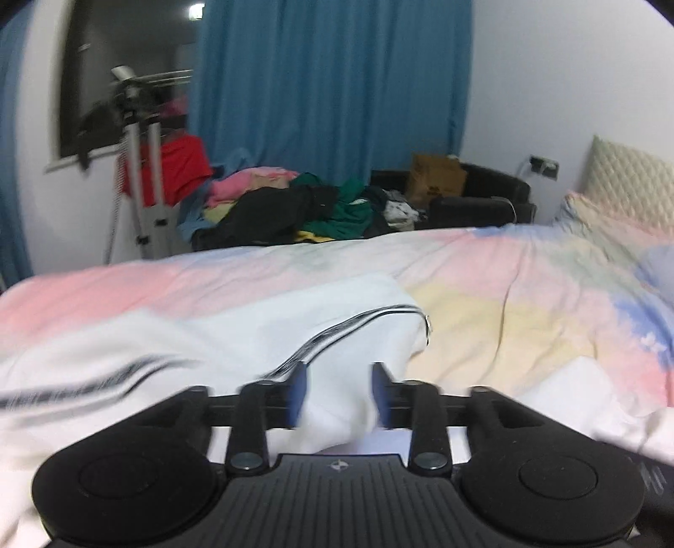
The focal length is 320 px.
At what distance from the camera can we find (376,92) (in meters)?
1.51

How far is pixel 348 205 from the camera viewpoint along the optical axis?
1.24 m

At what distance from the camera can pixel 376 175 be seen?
1769 millimetres

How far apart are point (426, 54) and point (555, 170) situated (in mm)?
1063

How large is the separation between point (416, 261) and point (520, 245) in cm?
33.9

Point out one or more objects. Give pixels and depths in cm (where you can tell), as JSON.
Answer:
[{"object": "white garment", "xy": [261, 337]}, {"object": "pastel bedspread", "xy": [527, 304], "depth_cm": 50.0}]

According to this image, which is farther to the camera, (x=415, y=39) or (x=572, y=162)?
(x=415, y=39)

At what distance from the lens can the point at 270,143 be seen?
1480 mm

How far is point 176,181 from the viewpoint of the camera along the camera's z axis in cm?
110.5

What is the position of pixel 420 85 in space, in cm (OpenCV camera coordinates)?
(47.5, -130.4, 161.3)

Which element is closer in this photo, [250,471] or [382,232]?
[250,471]

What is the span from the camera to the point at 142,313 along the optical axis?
30.9 cm

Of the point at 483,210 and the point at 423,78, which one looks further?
the point at 423,78

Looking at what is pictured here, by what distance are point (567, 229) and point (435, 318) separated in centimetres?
93.1

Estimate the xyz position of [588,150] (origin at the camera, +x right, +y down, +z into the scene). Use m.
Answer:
(1.214, -0.719, 1.091)

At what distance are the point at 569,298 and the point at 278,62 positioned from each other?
1.61m

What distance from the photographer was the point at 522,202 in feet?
4.88

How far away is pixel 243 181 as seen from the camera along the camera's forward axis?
1310mm
